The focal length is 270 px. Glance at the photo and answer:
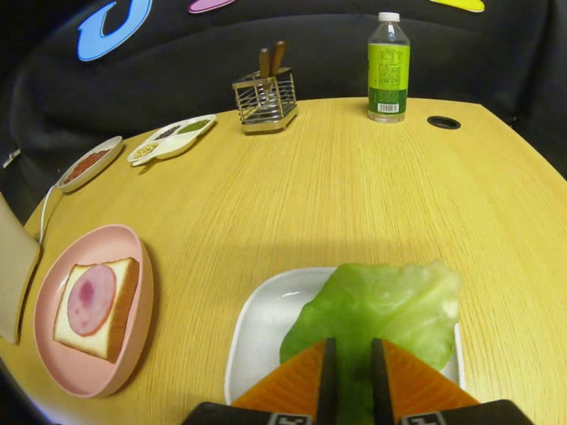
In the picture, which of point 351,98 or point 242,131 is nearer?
point 242,131

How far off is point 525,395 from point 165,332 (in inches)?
10.18

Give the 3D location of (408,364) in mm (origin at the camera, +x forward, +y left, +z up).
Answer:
(93, -52, -79)

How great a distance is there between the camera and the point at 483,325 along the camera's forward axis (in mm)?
121

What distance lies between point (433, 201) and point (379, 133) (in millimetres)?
186

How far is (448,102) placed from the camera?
46.3 cm

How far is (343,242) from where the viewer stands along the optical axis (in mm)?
209

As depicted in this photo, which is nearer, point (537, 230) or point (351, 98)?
point (537, 230)

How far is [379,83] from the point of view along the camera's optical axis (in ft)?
1.13

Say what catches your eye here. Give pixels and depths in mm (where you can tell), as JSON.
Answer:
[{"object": "round pink plate", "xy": [72, 365]}, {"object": "white rounded-square tray", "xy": [256, 327], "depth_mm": 164}, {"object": "pale green lettuce leaf", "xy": [374, 307], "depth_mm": 130}, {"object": "green label", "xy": [388, 71], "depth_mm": 323}, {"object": "white divided condiment dish", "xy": [170, 138], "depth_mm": 480}]

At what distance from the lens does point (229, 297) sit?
192 mm

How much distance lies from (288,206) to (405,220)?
0.365ft

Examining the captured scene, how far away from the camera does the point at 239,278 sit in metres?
0.20

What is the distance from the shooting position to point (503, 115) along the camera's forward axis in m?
0.57

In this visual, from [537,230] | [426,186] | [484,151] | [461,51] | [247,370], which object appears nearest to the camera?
[247,370]

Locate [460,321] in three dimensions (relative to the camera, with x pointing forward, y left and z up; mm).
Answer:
(129, -108, -79)

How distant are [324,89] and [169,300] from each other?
0.60 m

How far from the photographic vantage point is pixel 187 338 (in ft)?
0.56
